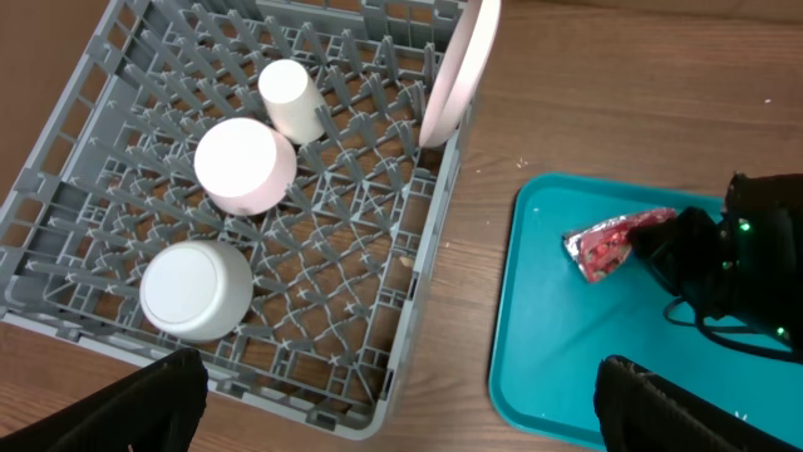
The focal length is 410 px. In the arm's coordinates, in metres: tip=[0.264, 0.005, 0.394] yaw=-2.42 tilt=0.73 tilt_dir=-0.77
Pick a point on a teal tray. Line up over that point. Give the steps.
Teal tray: at (570, 322)
Where the gripper would land: (422, 346)
Gap right in the picture: about 0.173 m
Gap up in the picture: about 0.029 m
Picture right, in the arm's axes = (cos(yaw), sin(yaw)) = (cos(-2.42), sin(-2.42)) = (-0.751, -0.661)
Picture up, in the arm's axes = (-sin(yaw), cos(yaw)) = (0.661, -0.751)
Move = gap right * picture right + gap up * picture up = 0.173 * (-0.751, -0.661) + 0.029 * (0.661, -0.751) = (-0.111, -0.136) m
Goal = tip + move = (0.264, 0.005) + (-0.111, -0.136) = (0.153, -0.131) m
Length of the move = sqrt((-0.111)^2 + (-0.136)^2) = 0.176 m
Lined up before moving (within 0.02 m)? 0.176 >= 0.02, so no
